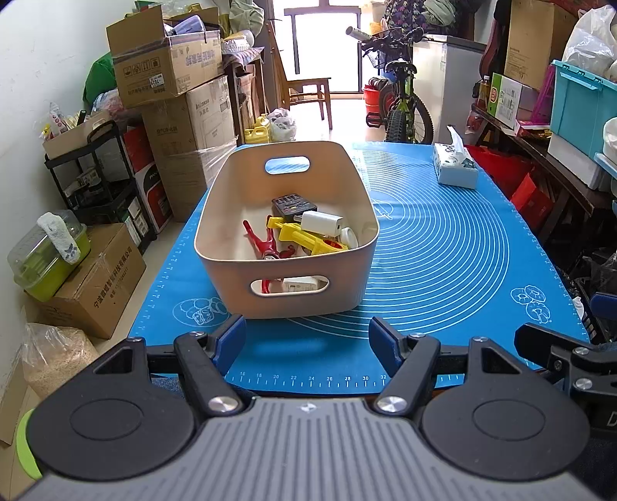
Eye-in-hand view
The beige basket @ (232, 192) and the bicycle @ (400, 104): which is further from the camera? The bicycle
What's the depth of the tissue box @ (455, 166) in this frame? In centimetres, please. Approx. 54.7 cm
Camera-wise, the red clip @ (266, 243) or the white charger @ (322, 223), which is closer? The white charger
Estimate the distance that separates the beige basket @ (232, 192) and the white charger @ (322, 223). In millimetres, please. Approx. 195 mm
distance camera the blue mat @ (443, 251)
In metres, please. Approx. 0.429 m
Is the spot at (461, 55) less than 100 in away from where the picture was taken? Yes
